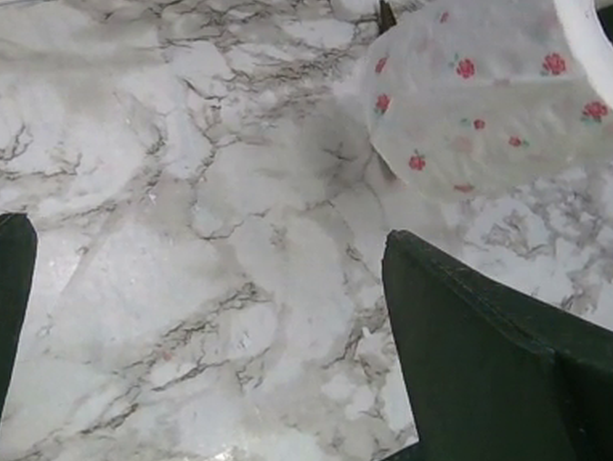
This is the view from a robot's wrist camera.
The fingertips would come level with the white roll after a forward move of 129 mm.
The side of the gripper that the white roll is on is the right.
